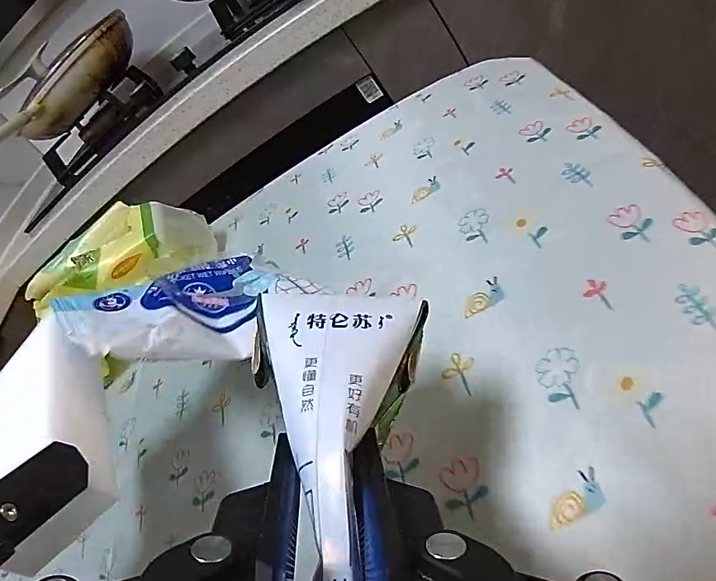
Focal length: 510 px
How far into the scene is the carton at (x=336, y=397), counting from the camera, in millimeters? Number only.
109

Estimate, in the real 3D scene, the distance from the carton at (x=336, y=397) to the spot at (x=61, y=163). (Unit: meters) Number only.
0.978

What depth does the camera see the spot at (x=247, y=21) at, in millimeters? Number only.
750

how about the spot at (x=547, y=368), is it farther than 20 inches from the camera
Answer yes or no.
no

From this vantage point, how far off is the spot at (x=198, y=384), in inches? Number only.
11.6

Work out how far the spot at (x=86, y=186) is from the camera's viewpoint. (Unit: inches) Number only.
26.3

